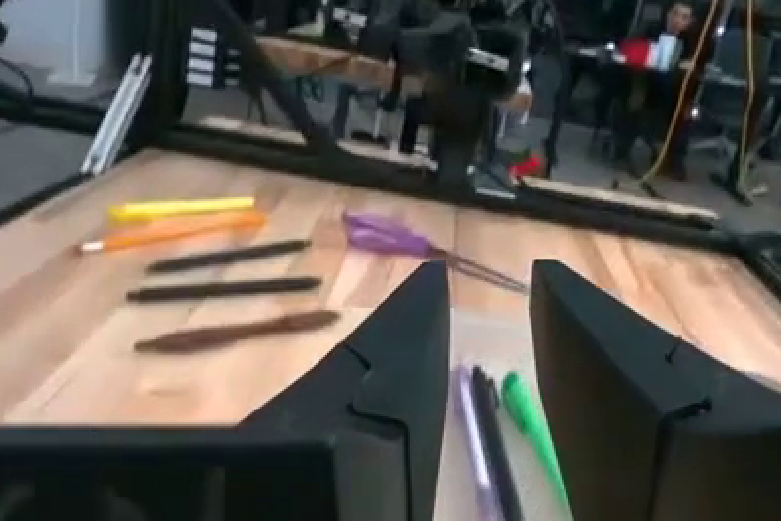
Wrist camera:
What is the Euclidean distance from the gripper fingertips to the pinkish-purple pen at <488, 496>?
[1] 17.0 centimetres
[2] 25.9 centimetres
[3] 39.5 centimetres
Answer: 2
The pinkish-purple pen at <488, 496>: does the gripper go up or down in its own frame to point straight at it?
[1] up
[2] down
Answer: 2
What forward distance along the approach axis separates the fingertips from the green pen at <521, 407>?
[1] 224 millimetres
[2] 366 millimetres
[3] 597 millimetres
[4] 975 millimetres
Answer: 1
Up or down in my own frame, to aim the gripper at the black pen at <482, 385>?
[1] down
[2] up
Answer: 1
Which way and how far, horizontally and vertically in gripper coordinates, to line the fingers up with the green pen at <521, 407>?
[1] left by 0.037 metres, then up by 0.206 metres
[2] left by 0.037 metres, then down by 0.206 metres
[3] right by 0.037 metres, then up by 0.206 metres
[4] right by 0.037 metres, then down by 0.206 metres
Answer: 4
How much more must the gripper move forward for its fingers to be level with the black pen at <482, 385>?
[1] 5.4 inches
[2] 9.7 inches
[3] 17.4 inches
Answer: 2
